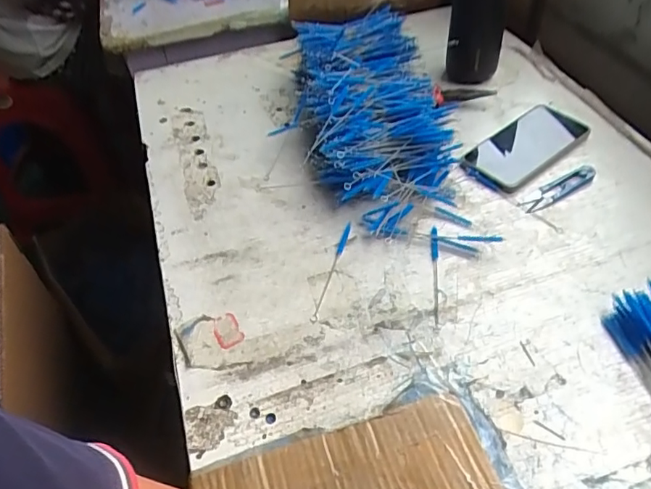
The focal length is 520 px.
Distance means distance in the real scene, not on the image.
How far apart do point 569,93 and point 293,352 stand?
56.5 cm

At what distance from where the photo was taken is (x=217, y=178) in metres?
0.639

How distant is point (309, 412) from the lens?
0.431 metres

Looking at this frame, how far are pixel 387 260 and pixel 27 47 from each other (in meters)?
1.035

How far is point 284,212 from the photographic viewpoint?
1.933ft

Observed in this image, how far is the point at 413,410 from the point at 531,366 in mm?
116

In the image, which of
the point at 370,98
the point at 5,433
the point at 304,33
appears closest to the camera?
the point at 5,433

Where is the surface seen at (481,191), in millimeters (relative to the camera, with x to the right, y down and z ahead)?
(182, -61, 602)

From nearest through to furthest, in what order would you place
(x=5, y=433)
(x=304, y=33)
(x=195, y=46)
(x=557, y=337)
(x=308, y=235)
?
(x=5, y=433) < (x=557, y=337) < (x=308, y=235) < (x=304, y=33) < (x=195, y=46)

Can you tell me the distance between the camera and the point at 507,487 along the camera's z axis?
1.245 ft

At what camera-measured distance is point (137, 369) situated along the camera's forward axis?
1079 millimetres

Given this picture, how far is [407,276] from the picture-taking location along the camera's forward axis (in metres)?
0.522

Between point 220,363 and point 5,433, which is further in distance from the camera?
point 220,363

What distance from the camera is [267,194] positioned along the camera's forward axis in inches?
24.07

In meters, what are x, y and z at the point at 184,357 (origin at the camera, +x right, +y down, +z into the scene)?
(-0.130, 0.104, 0.475)

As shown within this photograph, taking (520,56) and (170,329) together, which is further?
(520,56)

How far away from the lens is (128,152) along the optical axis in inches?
50.42

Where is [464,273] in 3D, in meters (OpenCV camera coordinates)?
(0.139, 0.029, 0.519)

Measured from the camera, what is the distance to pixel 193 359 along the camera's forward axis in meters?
0.471

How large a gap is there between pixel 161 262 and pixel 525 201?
0.408 metres

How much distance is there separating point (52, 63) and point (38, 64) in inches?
1.22

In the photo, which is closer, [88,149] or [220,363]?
[220,363]

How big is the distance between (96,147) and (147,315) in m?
0.445
